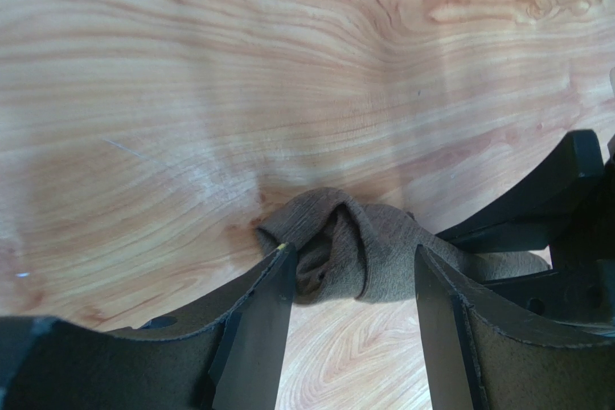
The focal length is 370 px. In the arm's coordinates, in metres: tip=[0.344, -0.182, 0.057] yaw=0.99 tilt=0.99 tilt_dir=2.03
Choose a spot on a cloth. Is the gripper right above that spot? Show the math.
Cloth: pixel (355, 240)
Spot straight below the gripper: (308, 243)
Error right in the image ≈ 0.014 m
Error up in the image ≈ 0.003 m
Image right, in the arm's axes = (cos(yaw), sin(yaw)) = (cos(0.99), sin(0.99)) = (0.549, 0.836)
Image up, in the arm's axes = (-sin(yaw), cos(yaw)) = (-0.836, 0.549)
Move = error right * image right + error up * image up = 0.014 * (0.549, 0.836) + 0.003 * (-0.836, 0.549) = (0.005, 0.013) m
Goal = tip + move = (0.344, -0.182) + (0.005, 0.013) = (0.349, -0.169) m
Distance to move = sqrt(0.005^2 + 0.013^2) = 0.014 m
Lined up (within 0.02 m)? 0.014 < 0.02, so yes
